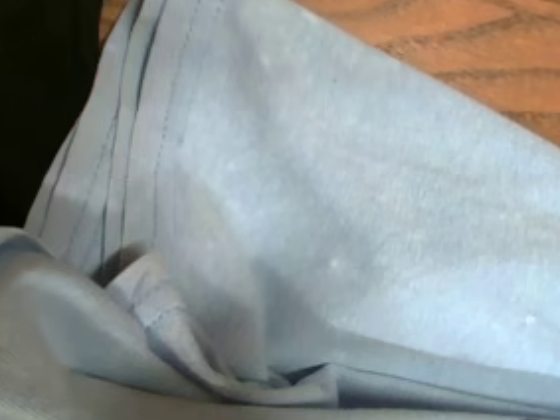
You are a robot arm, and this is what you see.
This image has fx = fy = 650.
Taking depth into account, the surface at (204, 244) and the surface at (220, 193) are 17 millimeters apart.
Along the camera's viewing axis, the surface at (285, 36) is 205 millimeters out.
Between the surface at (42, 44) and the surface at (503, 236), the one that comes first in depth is the surface at (42, 44).
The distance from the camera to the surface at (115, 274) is 185 millimeters.
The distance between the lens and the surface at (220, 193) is 199 millimeters.
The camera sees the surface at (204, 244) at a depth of 197 millimeters.
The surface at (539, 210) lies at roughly 220 millimeters from the camera.
